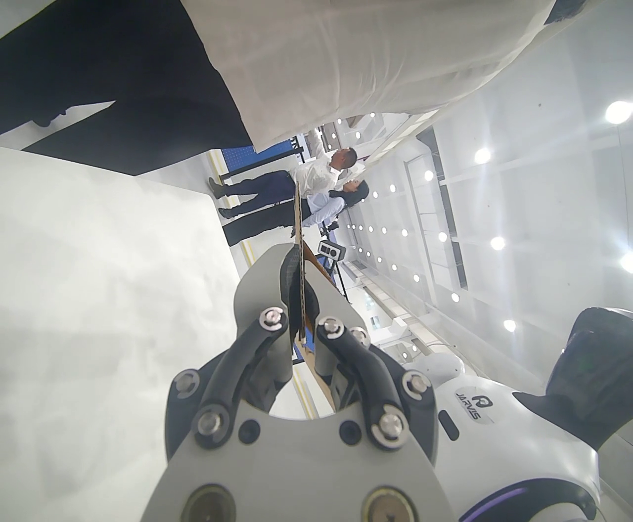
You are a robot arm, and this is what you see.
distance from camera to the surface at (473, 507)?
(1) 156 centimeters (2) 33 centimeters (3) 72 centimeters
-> (2) 33 centimeters
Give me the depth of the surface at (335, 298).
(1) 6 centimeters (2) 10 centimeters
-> (2) 10 centimeters
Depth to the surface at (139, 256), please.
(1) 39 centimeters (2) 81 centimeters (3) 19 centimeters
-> (1) 39 centimeters
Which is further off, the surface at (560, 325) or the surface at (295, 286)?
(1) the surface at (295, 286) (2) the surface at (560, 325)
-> (2) the surface at (560, 325)
